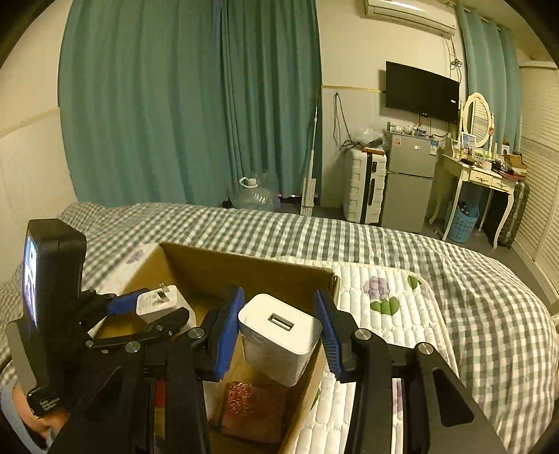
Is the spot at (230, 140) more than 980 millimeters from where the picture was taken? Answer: Yes
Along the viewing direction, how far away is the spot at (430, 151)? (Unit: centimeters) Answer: ~127.1 centimeters
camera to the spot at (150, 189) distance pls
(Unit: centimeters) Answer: ~117.8 centimeters
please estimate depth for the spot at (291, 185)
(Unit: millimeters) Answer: ~2142 millimeters
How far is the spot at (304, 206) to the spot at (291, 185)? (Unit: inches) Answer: ~11.9 inches
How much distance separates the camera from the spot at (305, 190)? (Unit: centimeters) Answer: ~195.8 centimeters
